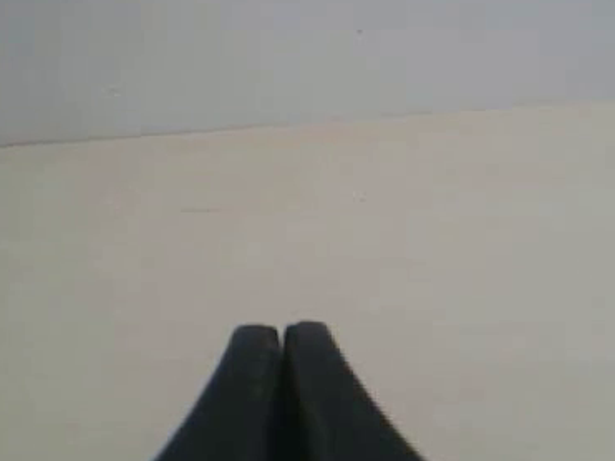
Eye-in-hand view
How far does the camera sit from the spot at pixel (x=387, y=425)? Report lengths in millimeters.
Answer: 91 mm
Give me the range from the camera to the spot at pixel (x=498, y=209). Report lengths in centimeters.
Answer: 56.2 cm
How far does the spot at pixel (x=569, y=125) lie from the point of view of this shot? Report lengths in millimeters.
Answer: 671 mm
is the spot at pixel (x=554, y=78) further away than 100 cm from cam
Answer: no
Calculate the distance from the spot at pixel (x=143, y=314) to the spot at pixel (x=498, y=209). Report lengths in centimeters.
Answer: 24.8 cm
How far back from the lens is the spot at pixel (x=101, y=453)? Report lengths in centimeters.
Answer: 38.8 cm
